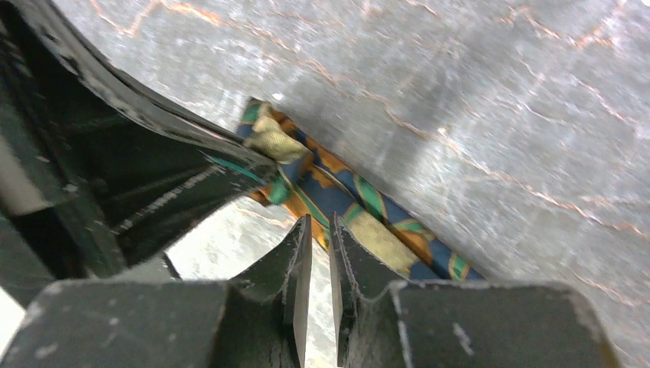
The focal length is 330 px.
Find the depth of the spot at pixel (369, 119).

about 0.186 metres

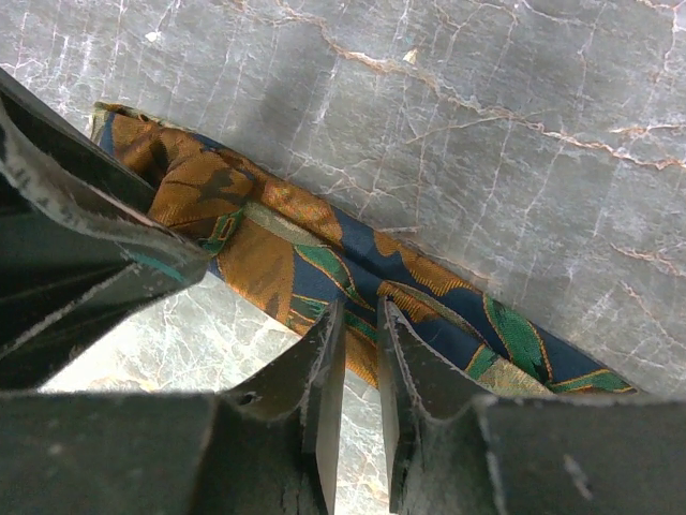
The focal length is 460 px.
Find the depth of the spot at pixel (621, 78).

about 0.129 metres

